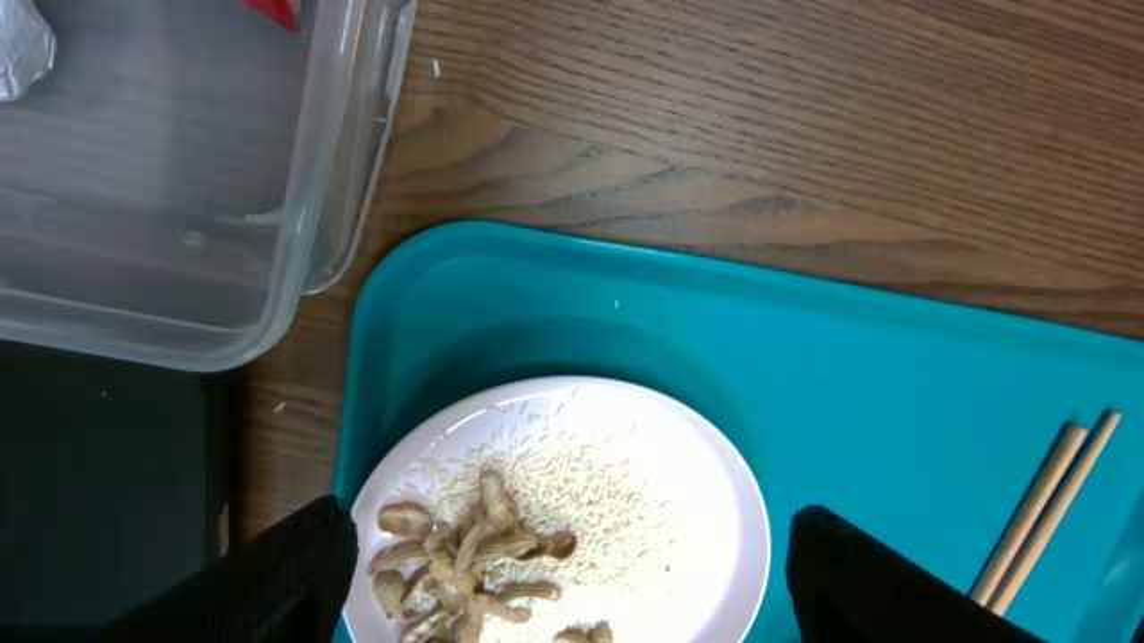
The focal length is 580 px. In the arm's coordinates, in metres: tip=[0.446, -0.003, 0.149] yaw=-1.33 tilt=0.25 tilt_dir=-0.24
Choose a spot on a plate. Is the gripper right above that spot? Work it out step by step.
Plate: at (542, 418)
Spot straight below the gripper: (528, 321)
Error right in the picture: about 0.006 m
Error up in the picture: about -0.040 m
Picture right, in the arm's axes = (cos(yaw), sin(yaw)) = (cos(-1.33), sin(-1.33)) = (0.238, -0.971)
Picture up, in the arm's axes = (-sin(yaw), cos(yaw)) = (0.971, 0.238)
Move = error right * picture right + error up * picture up = 0.006 * (0.238, -0.971) + (-0.040) * (0.971, 0.238) = (-0.037, -0.015) m
Target = tip + move = (0.446, -0.003) + (-0.037, -0.015) = (0.409, -0.018) m
Length of the move = sqrt((-0.037)^2 + (-0.015)^2) = 0.040 m
Lined up (within 0.02 m)? 0.040 >= 0.02, so no
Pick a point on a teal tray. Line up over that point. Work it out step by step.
Teal tray: at (891, 400)
Spot straight below the gripper: (528, 321)
Error right in the picture: about 0.168 m
Error up in the picture: about -0.040 m
Picture right, in the arm's axes = (cos(yaw), sin(yaw)) = (cos(-1.33), sin(-1.33)) = (0.238, -0.971)
Picture up, in the arm's axes = (-sin(yaw), cos(yaw)) = (0.971, 0.238)
Move = error right * picture right + error up * picture up = 0.168 * (0.238, -0.971) + (-0.040) * (0.971, 0.238) = (0.001, -0.173) m
Target = tip + move = (0.446, -0.003) + (0.001, -0.173) = (0.447, -0.176) m
Length of the move = sqrt(0.001^2 + (-0.173)^2) = 0.173 m
Already lined up (within 0.02 m)? 0.173 >= 0.02, so no
